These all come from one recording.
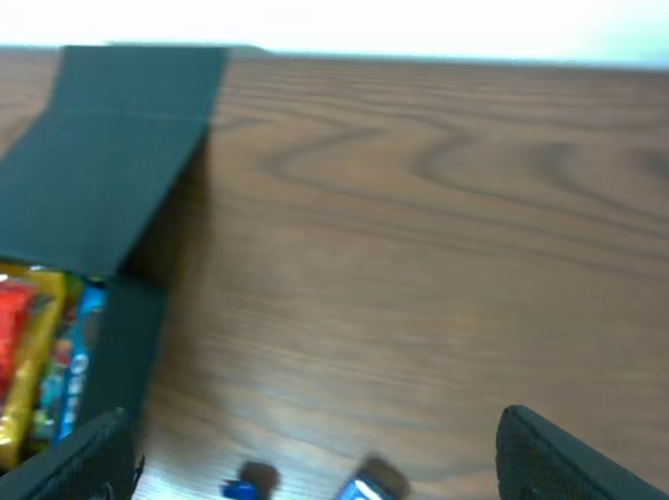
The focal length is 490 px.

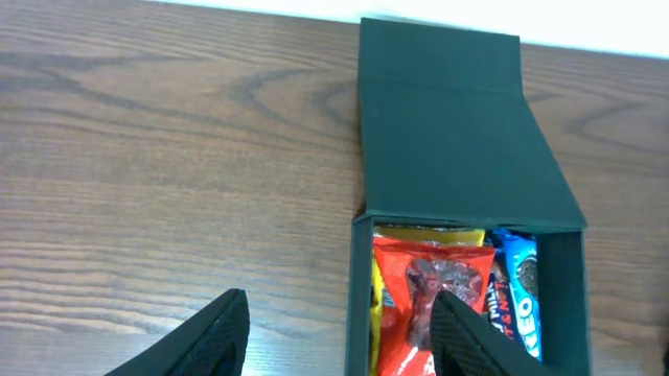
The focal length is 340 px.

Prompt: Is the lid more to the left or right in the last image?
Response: Right.

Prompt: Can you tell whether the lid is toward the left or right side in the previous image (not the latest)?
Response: Left.

